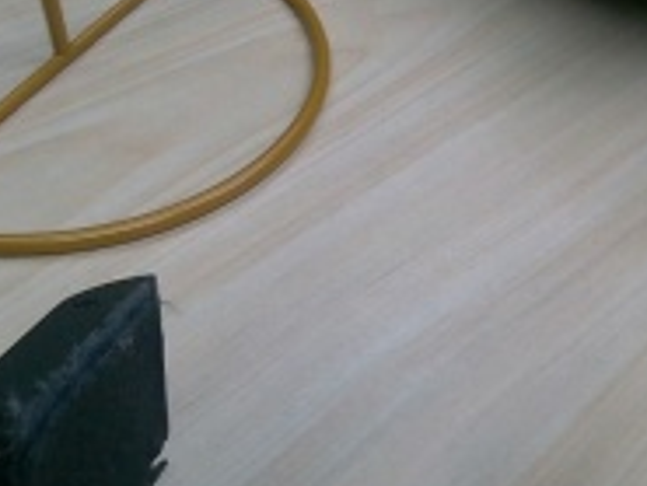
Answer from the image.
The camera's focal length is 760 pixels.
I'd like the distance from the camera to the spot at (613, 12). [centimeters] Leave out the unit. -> 27.9
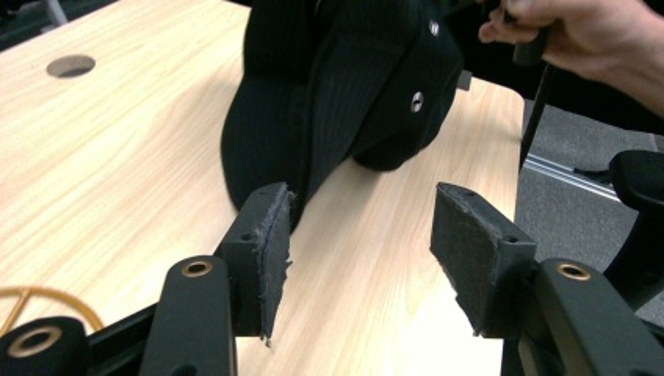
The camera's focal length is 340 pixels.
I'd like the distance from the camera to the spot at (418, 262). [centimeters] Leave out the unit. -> 28.4
